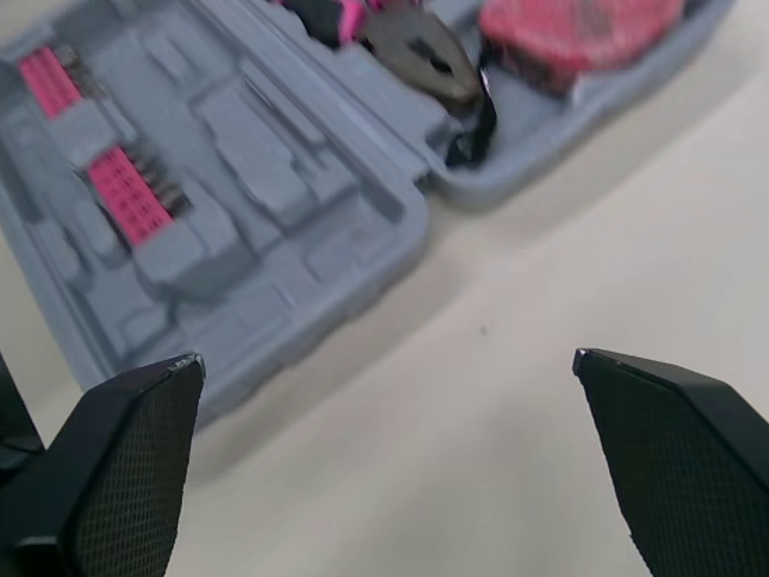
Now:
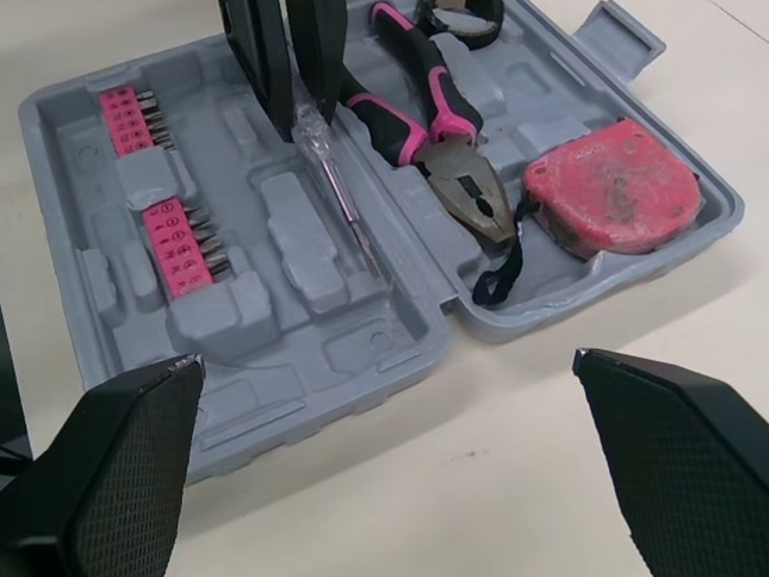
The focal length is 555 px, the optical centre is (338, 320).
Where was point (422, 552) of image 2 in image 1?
[448, 441]
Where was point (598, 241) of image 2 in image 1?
[575, 67]
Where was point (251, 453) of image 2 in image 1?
[249, 382]
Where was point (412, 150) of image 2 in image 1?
[351, 28]
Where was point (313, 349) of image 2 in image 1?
[292, 264]
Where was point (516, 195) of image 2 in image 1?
[475, 44]
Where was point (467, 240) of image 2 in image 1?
[429, 106]
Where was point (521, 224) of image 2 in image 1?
[486, 74]
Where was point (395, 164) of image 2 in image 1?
[336, 47]
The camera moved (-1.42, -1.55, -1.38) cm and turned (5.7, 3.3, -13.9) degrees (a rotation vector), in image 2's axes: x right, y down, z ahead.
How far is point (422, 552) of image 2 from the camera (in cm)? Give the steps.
Same point in image 1: (448, 441)
Lens distortion: small
With the camera's turn undone = (448, 441) rotated by (-5.7, -3.3, 13.9) degrees = (379, 518)
Parallax in x = 379 - 422 = -43 px
Pixels from centre = 379 - 338 = 41 px
Depth = (focal length × move right - pixels from centre × move ahead) / parallax = (555 × (-1.42) - 41 × (-1.38)) / (-43) = (-788.1 - (-56.58)) / (-43) = -731.52 / (-43) = 17.0 cm
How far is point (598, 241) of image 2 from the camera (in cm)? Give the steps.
Same point in image 1: (575, 67)
Lens distortion: small
With the camera's turn undone = (575, 67) rotated by (-5.7, -3.3, 13.9) degrees = (575, 192)
Parallax in y = 192 - 241 = -49 px
Pixels from centre = 192 - 320 = -128 px
Depth = (focal length × move down - pixels from centre × move ahead) / parallax = (555 × (-1.55) - (-128) × (-1.38)) / (-49) = (-860.25 - 176.64) / (-49) = -1036.89 / (-49) = 21.2 cm
